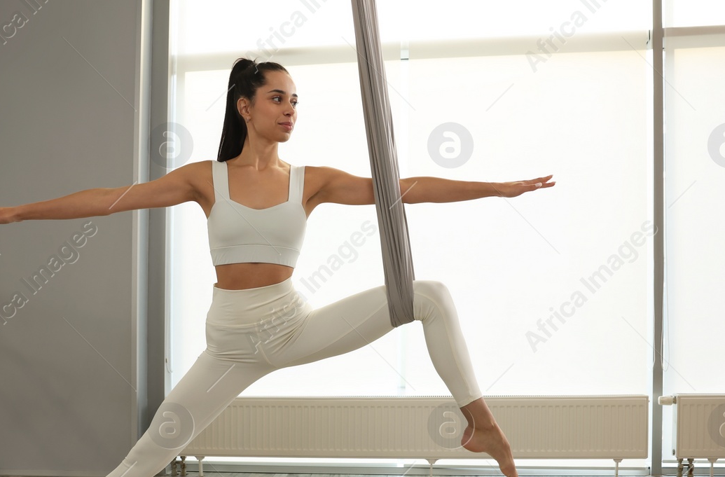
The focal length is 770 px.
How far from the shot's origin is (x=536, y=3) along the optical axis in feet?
14.7

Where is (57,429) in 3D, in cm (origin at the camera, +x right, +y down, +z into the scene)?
(-170, 106, 414)

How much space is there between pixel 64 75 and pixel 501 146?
8.21 ft

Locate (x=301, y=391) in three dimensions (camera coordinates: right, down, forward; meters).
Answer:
(-0.34, 0.87, 4.29)

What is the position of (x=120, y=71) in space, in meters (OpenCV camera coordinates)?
(-1.37, -0.94, 4.34)

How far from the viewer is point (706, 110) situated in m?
4.49

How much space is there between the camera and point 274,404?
4.12 metres

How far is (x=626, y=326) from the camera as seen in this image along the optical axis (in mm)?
4323

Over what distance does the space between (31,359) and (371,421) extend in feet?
6.31

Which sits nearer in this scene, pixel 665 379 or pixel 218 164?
pixel 218 164

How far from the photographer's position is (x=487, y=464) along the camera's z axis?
13.8 ft

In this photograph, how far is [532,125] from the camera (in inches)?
173

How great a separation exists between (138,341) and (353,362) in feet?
3.96

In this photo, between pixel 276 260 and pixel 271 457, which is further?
pixel 271 457

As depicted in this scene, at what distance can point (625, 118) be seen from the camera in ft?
14.5

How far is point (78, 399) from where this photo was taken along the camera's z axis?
4.14 m

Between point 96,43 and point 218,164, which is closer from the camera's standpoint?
point 218,164

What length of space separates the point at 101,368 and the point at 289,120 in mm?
2398

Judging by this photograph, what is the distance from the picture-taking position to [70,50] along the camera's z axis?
4383 millimetres

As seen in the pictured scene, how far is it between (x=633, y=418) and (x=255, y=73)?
2865mm

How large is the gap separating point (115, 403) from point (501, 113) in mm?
2678
